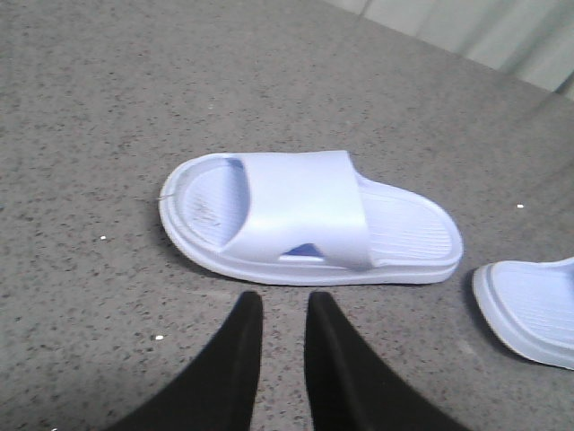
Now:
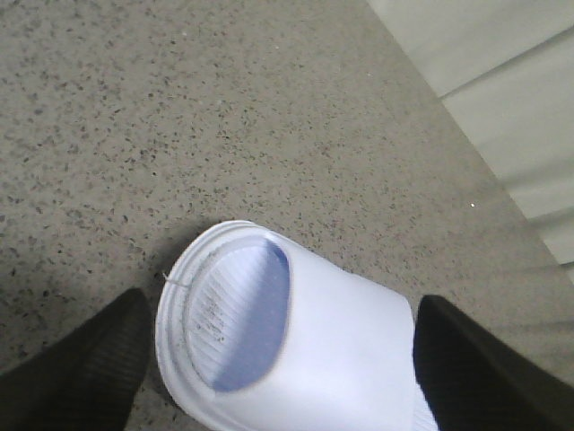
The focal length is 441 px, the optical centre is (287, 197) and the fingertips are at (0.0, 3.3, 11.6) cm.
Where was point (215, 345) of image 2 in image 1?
[214, 228]
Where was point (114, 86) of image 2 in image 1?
[83, 115]
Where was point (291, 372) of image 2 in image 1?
[261, 220]
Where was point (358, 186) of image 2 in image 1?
[302, 107]
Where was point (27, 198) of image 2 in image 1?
[58, 196]
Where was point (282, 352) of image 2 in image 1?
[251, 212]
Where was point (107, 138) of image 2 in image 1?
[92, 146]
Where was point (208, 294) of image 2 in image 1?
[195, 201]
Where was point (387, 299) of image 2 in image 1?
[326, 158]
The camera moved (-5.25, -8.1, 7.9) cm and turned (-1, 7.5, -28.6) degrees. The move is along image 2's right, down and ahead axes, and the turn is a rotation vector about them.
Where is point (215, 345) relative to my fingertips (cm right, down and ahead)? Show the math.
Same point in image 1: (214, 228)
Lens distortion: small
Without the rotation = (214, 228) rotated by (1, -7.5, 28.6) degrees = (151, 167)
Disparity in y = 167 - 345 = -178 px
Pixels from centre = 167 - 197 = -30 px
Depth = (focal length * move down - pixels from centre * move ahead) / disparity = (441 * (-8.1) - (-30) * 7.9) / (-178) = (-3572.1 - (-237)) / (-178) = -3335.1 / (-178) = 18.7 cm
Right of the camera = (x - centre x) * depth / focal length = (215 - 287) * 18.7 / 441 = -3.1 cm
Down from the camera = (y - centre y) * depth / focal length = (345 - 197) * 18.7 / 441 = 6.3 cm
Offset = (right, down, depth) - fingertips = (-3.1, 6.3, 18.7) - (0.0, 3.3, 11.6) = (-3.1, 3.0, 7.1) cm
Between the fingers? no
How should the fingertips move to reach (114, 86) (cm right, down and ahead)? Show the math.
Same point in image 1: (83, 115)
Lens distortion: small
Without the rotation = (83, 115) rotated by (1, -7.5, 28.6) degrees = (82, -7)
Disparity in y = -7 - 86 = -93 px
Pixels from centre = -7 - 197 = -204 px
Depth = (focal length * move down - pixels from centre * move ahead) / disparity = (441 * (-8.1) - (-204) * 7.9) / (-93) = (-3572.1 - (-1611.6)) / (-93) = -1960.5 / (-93) = 21.1 cm
Right of the camera = (x - centre x) * depth / focal length = (114 - 287) * 21.1 / 441 = -8.3 cm
Down from the camera = (y - centre y) * depth / focal length = (86 - 197) * 21.1 / 441 = -5.3 cm
Offset = (right, down, depth) - fingertips = (-8.3, -5.3, 21.1) - (0.0, 3.3, 11.6) = (-8.3, -8.6, 9.5) cm
Between the fingers? no
